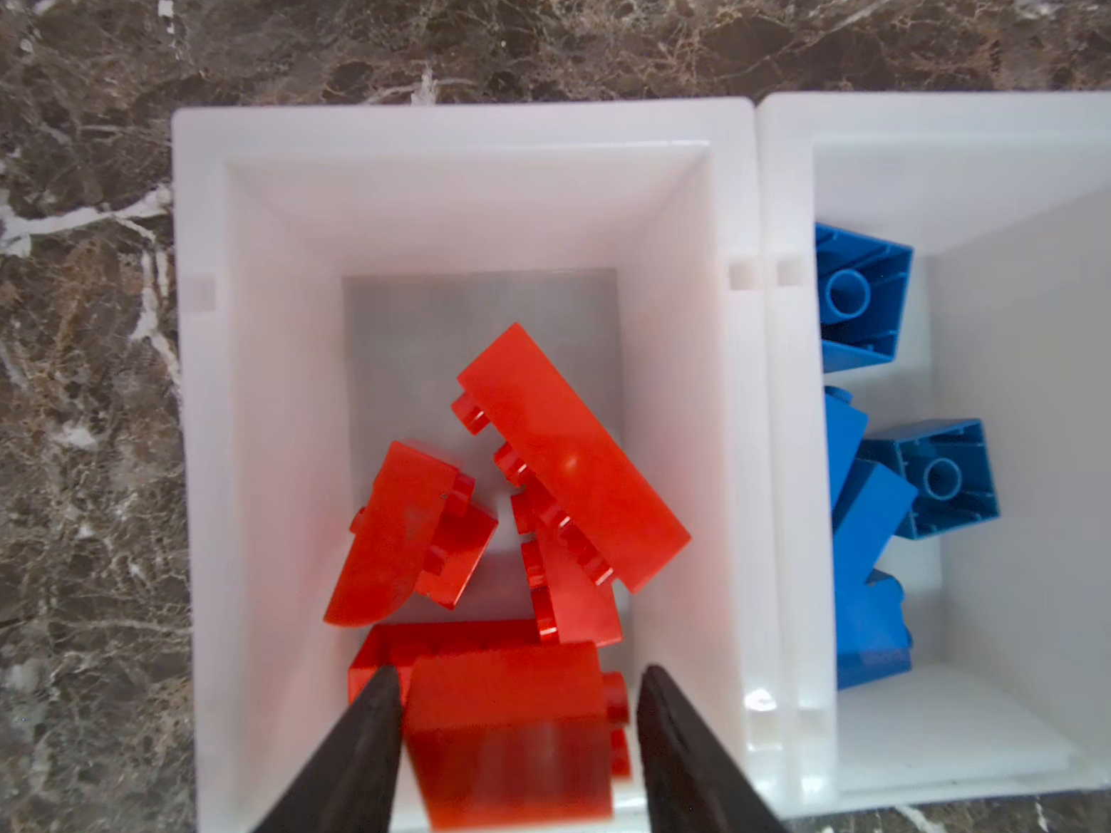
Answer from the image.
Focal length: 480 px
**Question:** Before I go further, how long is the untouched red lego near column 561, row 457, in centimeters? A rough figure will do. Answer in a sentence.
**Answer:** Taking its longest dimension, the untouched red lego near column 561, row 457 measures about 6 cm.

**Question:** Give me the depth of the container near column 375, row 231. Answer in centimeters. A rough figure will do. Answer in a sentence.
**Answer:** The distance between the lens and the container near column 375, row 231 is 13 cm.

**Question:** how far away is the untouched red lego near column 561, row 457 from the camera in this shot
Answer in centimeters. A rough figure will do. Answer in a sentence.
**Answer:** The camera sees the untouched red lego near column 561, row 457 at a depth of 11 cm.

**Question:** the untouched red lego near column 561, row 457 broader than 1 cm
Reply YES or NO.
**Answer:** YES

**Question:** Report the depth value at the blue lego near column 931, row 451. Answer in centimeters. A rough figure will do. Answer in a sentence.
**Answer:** In camera coordinates, the blue lego near column 931, row 451 has a depth of 16 cm.

